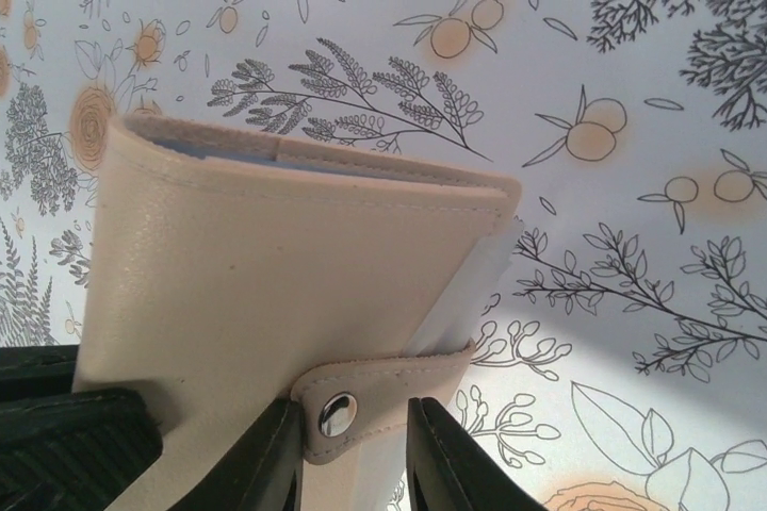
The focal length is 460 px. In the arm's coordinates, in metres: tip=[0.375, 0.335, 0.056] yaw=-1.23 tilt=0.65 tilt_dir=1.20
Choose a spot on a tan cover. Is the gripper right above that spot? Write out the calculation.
Tan cover: at (273, 270)
Going straight down, the gripper lands at: (361, 422)
Offset right in the image ≈ 0.002 m
Offset up in the image ≈ 0.033 m
Image right, in the arm's axes = (cos(yaw), sin(yaw)) = (cos(-1.23), sin(-1.23)) = (0.334, -0.942)
Image up, in the arm's axes = (-sin(yaw), cos(yaw)) = (0.942, 0.334)
Move = offset right × image right + offset up × image up = 0.002 × (0.334, -0.942) + 0.033 × (0.942, 0.334) = (0.032, 0.009) m
Target = tip + move = (0.375, 0.335) + (0.032, 0.009) = (0.407, 0.344) m
Length of the move = √(0.032² + 0.009²) = 0.033 m
Lined up (within 0.02 m)? 0.033 ≥ 0.02, so no
